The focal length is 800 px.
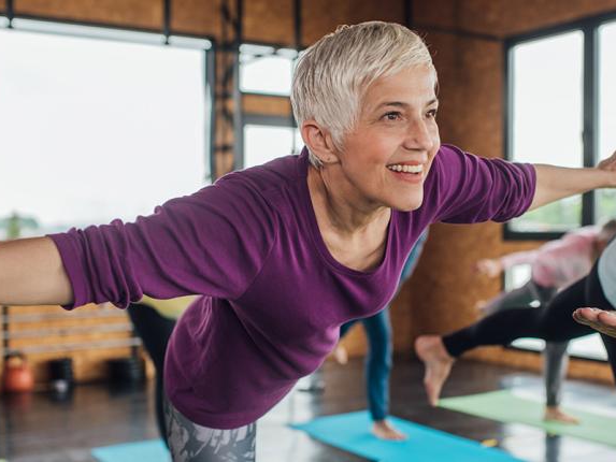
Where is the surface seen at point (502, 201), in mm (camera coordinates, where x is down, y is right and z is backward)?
(-67, 440, -1782)

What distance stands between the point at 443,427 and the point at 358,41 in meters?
3.33

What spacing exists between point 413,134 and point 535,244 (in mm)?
5059

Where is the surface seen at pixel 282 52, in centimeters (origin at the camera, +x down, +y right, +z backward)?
(-149, -21, -664)

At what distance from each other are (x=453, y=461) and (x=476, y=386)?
1.96 meters

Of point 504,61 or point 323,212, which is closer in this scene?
point 323,212

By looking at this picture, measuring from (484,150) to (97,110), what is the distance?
3172mm

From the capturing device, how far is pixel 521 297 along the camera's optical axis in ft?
13.7

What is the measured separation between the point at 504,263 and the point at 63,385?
3.17 m

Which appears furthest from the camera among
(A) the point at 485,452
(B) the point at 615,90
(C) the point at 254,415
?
(B) the point at 615,90

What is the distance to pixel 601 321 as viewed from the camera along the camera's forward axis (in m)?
1.10

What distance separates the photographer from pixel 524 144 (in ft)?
21.1

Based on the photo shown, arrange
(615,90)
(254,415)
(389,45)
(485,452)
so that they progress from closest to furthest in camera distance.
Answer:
(389,45) < (254,415) < (485,452) < (615,90)

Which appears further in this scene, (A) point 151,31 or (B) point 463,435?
(A) point 151,31

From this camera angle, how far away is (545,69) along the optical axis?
246 inches

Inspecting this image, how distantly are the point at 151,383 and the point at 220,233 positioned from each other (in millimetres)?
4729

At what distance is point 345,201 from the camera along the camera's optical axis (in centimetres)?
141

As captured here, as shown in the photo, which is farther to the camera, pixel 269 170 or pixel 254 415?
pixel 254 415

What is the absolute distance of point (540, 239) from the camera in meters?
6.07

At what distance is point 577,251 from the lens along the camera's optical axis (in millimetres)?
3778

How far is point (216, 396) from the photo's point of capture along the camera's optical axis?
1.66 m

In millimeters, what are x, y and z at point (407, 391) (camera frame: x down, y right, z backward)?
(1073, 668, -5286)

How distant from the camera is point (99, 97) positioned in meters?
6.12
